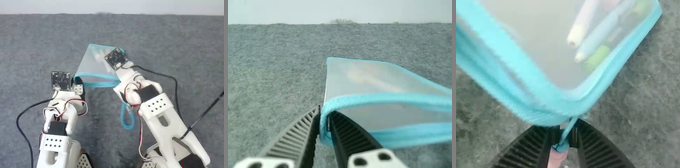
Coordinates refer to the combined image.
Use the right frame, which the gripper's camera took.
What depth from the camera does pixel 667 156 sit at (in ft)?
0.71

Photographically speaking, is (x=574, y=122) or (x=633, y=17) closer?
(x=574, y=122)

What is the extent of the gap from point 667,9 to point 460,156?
28.1 cm

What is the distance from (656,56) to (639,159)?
4.70 inches

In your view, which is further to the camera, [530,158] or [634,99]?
[634,99]

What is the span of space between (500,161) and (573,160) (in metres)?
0.13

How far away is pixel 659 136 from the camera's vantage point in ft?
0.72

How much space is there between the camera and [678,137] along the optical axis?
0.22 meters

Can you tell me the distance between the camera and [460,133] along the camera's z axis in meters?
0.20

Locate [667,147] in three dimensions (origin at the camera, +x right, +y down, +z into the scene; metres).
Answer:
(0.113, 0.071, 0.218)

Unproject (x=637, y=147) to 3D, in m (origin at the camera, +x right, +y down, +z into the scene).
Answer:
(0.077, 0.070, 0.215)

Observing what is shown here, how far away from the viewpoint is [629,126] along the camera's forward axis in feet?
0.71

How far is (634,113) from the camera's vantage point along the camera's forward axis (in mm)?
219

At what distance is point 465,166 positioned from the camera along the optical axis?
0.649 ft

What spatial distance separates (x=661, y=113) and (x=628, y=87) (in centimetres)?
4.9

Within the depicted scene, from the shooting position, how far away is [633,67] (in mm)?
226

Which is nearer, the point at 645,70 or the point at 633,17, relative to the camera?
the point at 633,17
